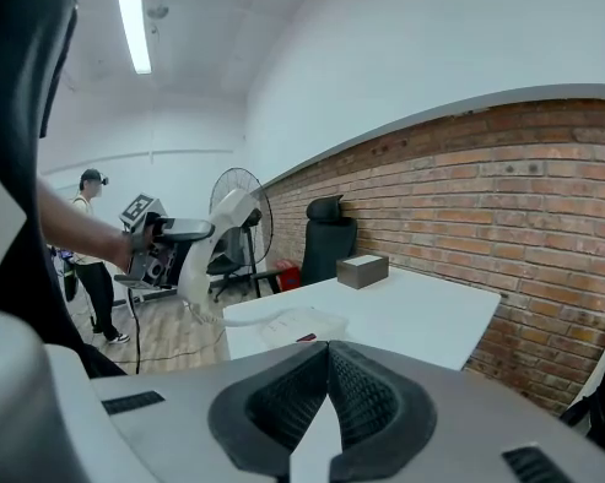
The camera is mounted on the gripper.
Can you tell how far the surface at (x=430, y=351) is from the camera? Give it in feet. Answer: Roughly 1 foot.
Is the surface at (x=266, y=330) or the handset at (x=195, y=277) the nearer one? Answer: The handset at (x=195, y=277).
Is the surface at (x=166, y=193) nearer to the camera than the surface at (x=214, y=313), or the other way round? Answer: The surface at (x=214, y=313).
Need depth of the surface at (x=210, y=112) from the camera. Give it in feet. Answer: Roughly 9 feet.
